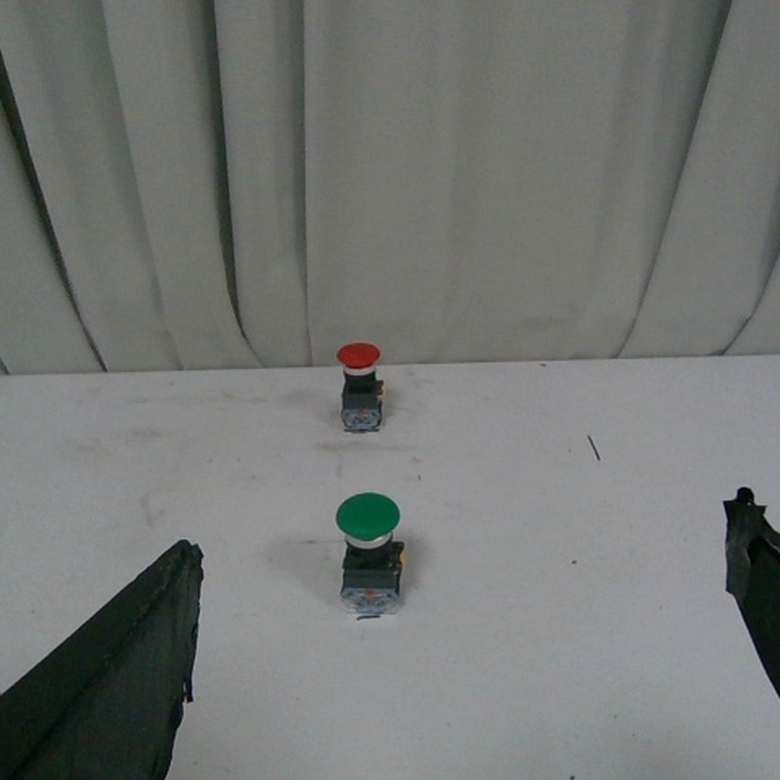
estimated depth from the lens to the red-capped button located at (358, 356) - 57 centimeters
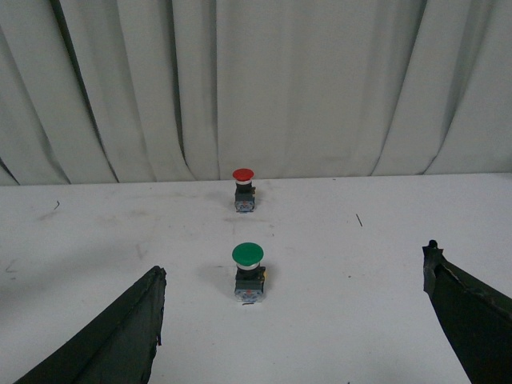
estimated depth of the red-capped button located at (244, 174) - 57 centimeters
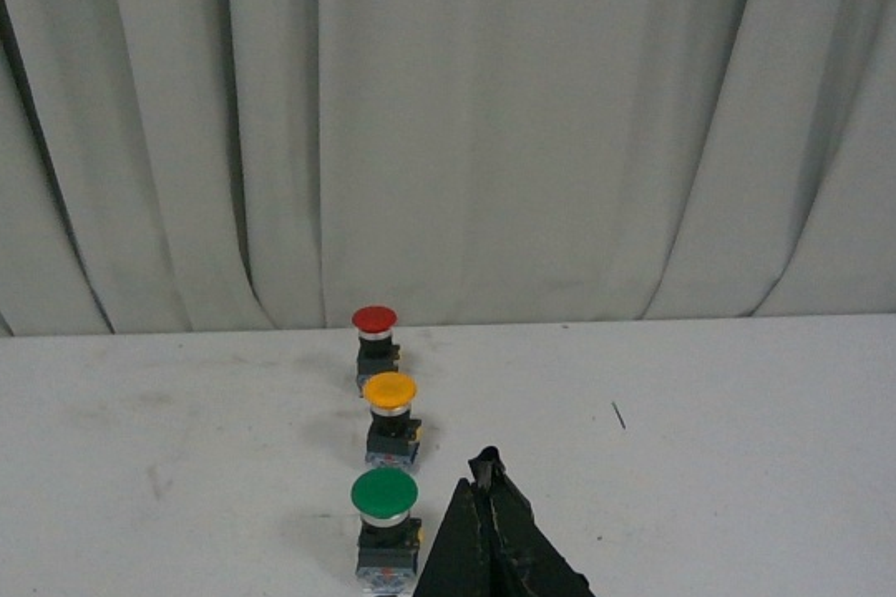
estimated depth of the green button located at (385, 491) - 38 centimeters
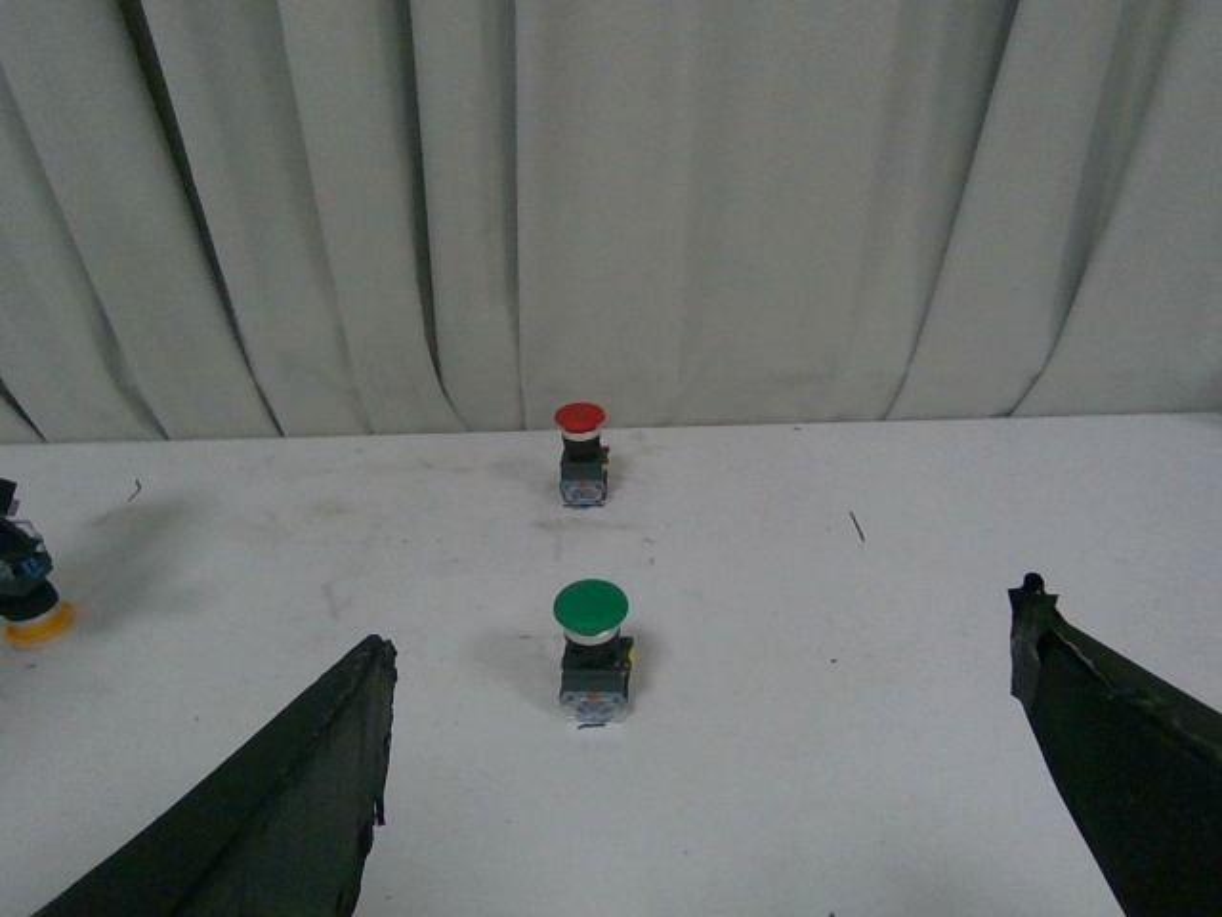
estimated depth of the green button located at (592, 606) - 39 centimeters
